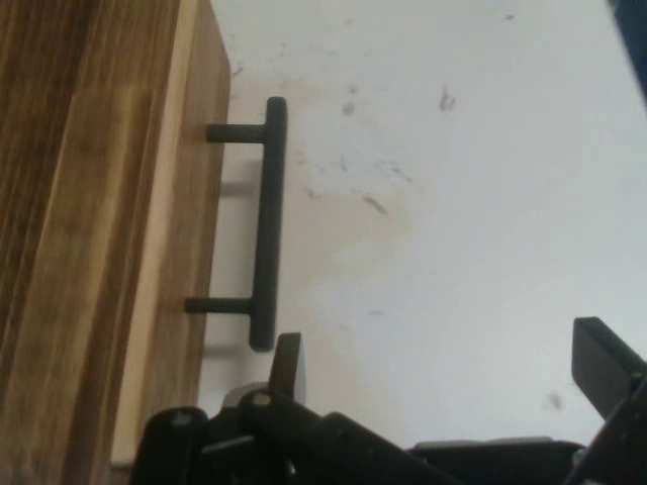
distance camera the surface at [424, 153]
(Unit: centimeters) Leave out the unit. 48.4
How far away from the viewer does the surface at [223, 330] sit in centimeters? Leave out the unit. 43.3
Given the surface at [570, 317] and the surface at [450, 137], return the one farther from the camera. surface at [450, 137]
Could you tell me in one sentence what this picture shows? A robot's or hand-held gripper's dark jaws are near a black bar handle fixed to a piece of brown wood, with a scuffed white surface beyond.
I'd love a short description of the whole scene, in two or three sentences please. Brown wood with visible grain fills the left side, and a dark bar handle on two posts sticks out from its edge. Most of the rest is a pale, whitish surface with brownish stains and dark scuff marks. The black parts of a gripper reach in along the bottom and at the lower right.
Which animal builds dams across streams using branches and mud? The beaver
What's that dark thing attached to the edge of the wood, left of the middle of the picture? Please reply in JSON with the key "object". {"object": "bar handle"}
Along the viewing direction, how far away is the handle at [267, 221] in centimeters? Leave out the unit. 41.6
